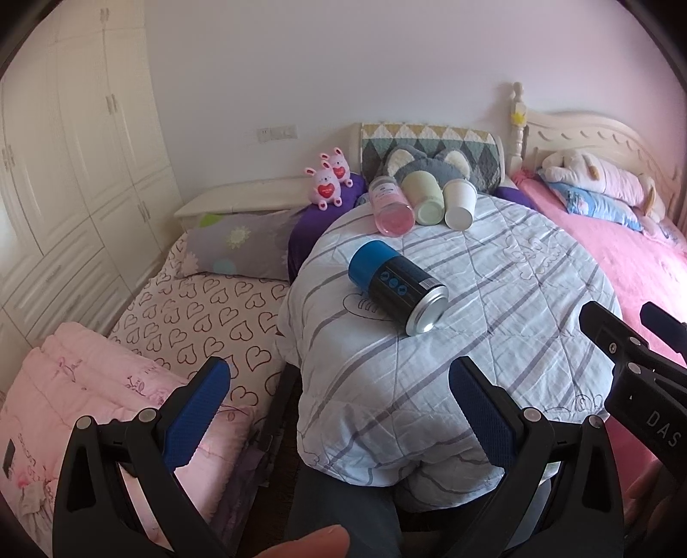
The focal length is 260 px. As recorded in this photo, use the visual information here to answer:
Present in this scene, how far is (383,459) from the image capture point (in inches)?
10.70

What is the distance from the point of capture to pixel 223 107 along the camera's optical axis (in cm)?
125.9

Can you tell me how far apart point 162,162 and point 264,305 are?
59.96 inches

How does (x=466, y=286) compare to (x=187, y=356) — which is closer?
(x=466, y=286)

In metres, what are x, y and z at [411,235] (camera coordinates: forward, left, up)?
(0.439, -0.128, 0.081)

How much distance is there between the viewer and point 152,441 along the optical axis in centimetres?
5.1

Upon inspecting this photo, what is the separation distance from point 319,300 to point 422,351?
14.7 centimetres

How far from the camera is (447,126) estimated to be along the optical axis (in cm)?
105.4

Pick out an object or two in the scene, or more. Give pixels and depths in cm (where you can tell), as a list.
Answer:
- pink clear cup (389, 206)
- white paper cup (460, 204): 41.8 cm
- folded pink blanket (86, 386)
- heart-print bed (206, 309): 97.7 cm
- striped quilt (494, 301): 30.5 cm
- pale green cup (424, 198): 42.9 cm

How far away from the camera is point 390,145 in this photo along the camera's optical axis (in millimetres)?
1076

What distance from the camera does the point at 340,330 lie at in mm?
301

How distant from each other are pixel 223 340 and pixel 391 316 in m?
0.75

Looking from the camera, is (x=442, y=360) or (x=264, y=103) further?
(x=264, y=103)

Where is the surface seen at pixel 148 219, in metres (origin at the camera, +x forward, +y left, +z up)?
(1.490, 1.344, 0.443)

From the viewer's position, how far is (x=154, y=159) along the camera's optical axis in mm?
1427

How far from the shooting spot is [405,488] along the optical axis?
13.40 inches

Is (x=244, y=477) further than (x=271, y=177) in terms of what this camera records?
No

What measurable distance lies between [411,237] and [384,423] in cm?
30.4
